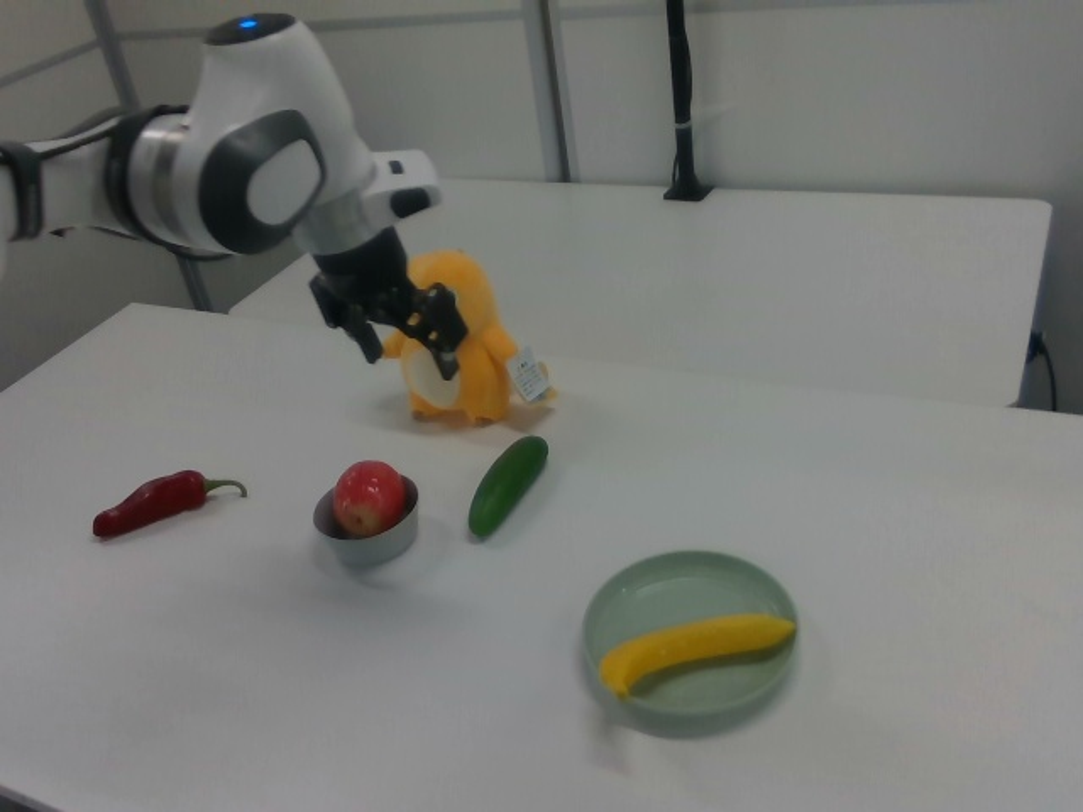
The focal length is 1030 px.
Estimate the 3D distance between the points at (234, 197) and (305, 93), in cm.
10.2
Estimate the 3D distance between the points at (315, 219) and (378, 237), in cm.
6.2
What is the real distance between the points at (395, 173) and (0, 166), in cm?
28.6
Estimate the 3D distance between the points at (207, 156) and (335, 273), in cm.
18.3
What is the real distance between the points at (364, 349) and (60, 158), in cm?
33.6
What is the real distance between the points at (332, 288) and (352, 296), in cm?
2.1
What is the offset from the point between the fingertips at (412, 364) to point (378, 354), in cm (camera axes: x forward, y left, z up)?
2.1, 3.6, 1.1
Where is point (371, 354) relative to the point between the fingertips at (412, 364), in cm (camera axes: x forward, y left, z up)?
1.3, 4.1, 1.0
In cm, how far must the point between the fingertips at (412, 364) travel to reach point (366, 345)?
4.8
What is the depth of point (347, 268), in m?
0.85
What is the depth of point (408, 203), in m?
0.83
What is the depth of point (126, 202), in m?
0.74
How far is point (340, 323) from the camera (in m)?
0.98
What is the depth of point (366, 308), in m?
0.93
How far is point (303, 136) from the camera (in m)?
0.74
